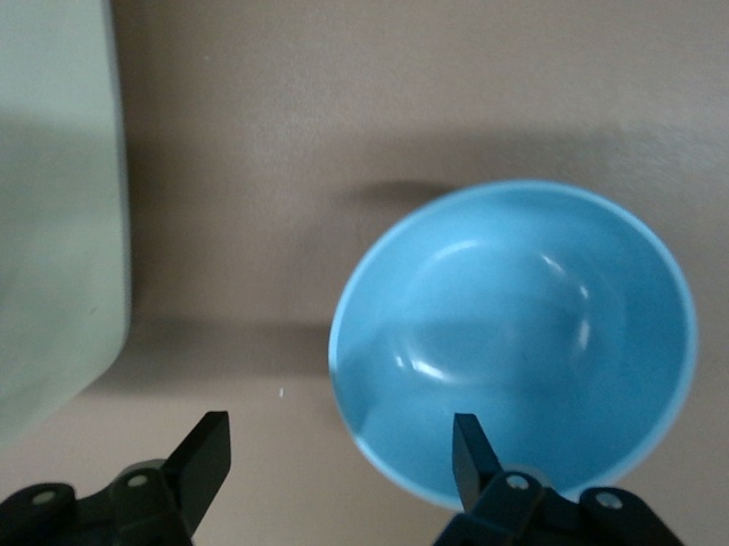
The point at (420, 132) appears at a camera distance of 19.5 cm.
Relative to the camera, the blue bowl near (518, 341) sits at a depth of 20.6 cm.
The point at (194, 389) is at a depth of 23.4 cm.
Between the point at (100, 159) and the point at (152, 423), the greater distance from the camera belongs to the point at (152, 423).
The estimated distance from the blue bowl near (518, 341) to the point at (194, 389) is 16.8 cm.
